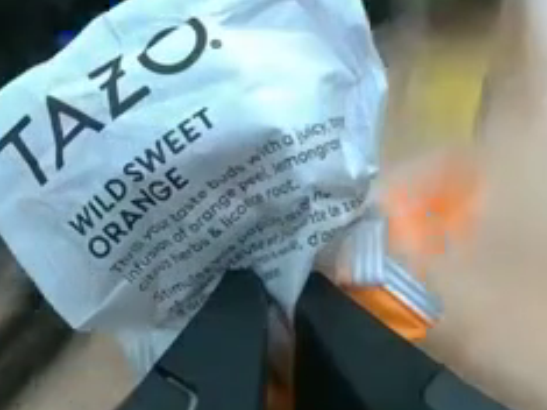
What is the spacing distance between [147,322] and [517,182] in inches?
18.95

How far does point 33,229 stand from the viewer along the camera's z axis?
107 mm

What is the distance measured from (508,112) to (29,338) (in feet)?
1.423

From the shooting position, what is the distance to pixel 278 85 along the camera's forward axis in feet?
0.335

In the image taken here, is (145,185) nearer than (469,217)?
Yes

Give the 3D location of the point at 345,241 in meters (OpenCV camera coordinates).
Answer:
(0.010, 0.005, 0.110)

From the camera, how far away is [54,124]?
10.4 cm

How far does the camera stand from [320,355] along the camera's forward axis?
0.084 metres

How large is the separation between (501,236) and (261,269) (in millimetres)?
451

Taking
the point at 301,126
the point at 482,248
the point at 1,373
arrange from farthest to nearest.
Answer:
the point at 1,373 → the point at 482,248 → the point at 301,126

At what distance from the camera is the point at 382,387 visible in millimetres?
72

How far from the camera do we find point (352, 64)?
10.9cm

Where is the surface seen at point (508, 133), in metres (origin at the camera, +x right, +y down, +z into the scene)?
(0.176, -0.054, 0.584)

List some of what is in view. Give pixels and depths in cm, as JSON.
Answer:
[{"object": "white Tazo sachet", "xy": [178, 119], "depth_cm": 10.1}]

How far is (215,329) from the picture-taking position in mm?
84

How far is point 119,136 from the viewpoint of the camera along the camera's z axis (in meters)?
0.102

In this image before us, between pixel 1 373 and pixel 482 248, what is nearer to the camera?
pixel 482 248

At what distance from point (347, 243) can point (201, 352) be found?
0.038 metres
